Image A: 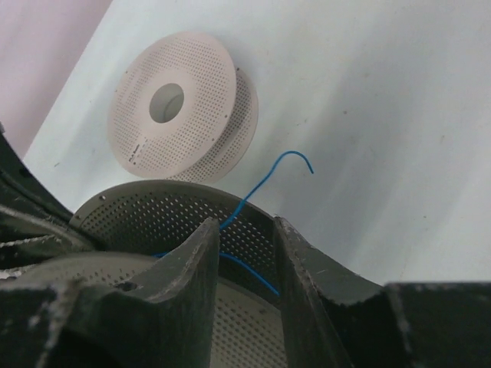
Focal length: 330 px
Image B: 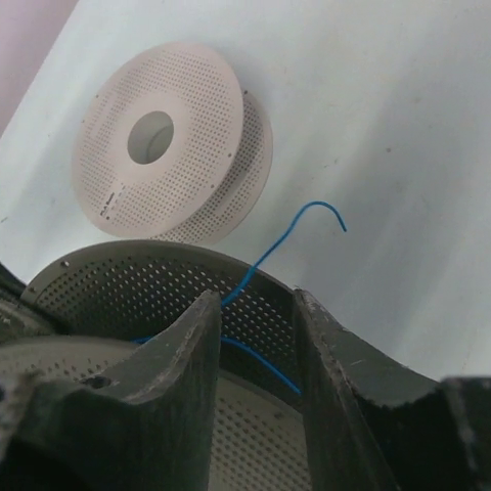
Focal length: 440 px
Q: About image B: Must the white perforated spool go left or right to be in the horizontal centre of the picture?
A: right
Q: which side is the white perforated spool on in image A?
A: left
